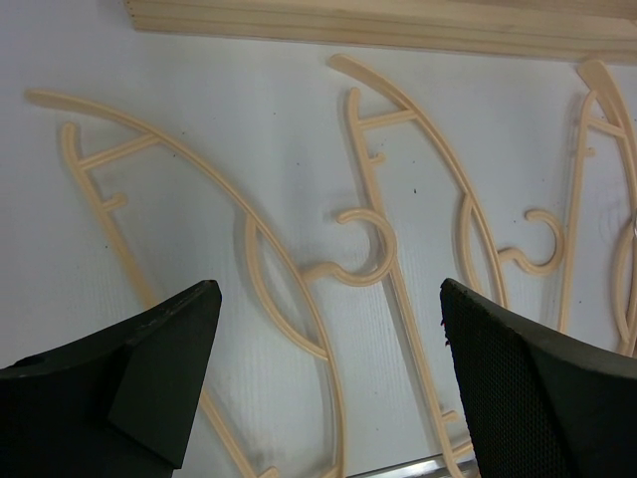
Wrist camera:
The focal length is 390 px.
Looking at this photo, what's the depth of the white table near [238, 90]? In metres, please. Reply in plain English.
Seen from the camera, the white table near [238, 90] lies at a depth of 0.321 meters.
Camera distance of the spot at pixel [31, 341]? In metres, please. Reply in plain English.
Seen from the camera, the spot at pixel [31, 341] lies at a depth of 0.276 meters.
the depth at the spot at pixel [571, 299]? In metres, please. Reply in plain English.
The spot at pixel [571, 299] appears at a camera distance of 0.395 meters.
